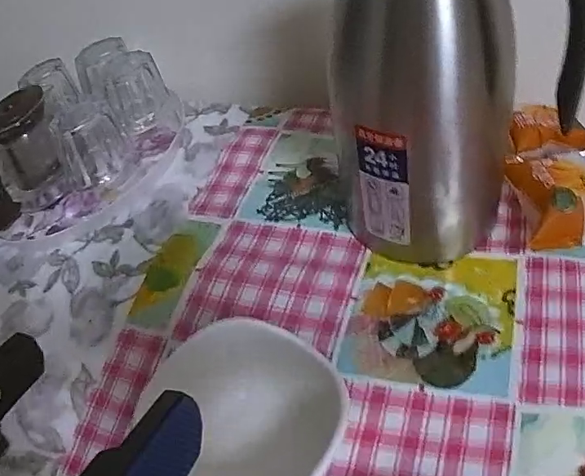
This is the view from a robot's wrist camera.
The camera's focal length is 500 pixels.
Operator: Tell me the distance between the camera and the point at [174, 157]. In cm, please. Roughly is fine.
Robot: about 52 centimetres
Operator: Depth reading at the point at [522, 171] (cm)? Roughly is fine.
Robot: about 36 centimetres
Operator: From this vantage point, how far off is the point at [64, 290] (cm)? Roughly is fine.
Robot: about 42 centimetres
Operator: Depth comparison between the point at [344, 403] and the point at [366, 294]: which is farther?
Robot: the point at [366, 294]
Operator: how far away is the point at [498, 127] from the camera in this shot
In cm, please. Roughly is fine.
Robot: about 30 centimetres
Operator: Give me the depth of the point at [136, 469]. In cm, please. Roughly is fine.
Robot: about 8 centimetres
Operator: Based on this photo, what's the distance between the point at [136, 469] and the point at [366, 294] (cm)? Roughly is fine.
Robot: about 29 centimetres
